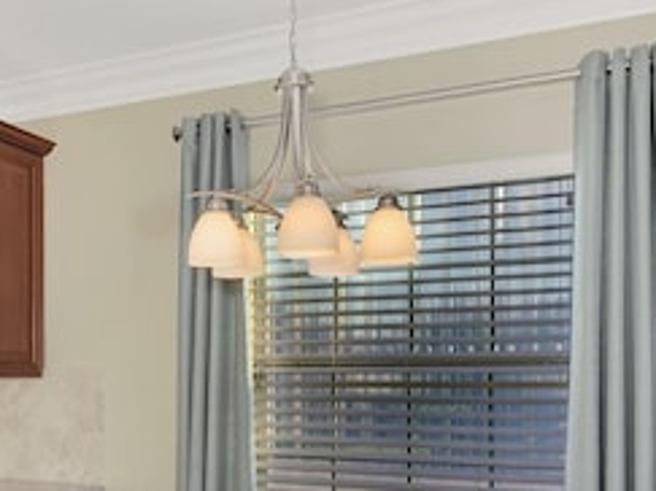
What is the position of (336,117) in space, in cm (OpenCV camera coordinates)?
(1, -51, 381)

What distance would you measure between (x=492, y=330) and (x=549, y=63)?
99 cm

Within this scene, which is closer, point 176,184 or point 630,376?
point 630,376

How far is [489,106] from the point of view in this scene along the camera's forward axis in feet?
12.0

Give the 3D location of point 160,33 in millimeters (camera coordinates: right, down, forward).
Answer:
(-710, -880, 3761)

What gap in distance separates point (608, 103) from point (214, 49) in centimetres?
155

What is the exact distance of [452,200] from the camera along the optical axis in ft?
12.0

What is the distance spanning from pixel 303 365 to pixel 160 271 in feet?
2.59

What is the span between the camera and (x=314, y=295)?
3.75 m

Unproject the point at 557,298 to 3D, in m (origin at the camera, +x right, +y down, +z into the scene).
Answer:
(0.81, 0.21, 3.51)

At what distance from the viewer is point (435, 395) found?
357cm

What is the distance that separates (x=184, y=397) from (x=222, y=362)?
237 millimetres

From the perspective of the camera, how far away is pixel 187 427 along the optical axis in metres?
3.67

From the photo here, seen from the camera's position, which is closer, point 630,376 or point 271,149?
point 630,376

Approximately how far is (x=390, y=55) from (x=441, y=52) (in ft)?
0.64

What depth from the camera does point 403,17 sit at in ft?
12.2

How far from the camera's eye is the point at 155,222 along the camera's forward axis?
157 inches

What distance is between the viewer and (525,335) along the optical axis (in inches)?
138

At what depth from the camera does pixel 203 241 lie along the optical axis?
2.42 meters

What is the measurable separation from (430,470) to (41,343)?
1.88 metres
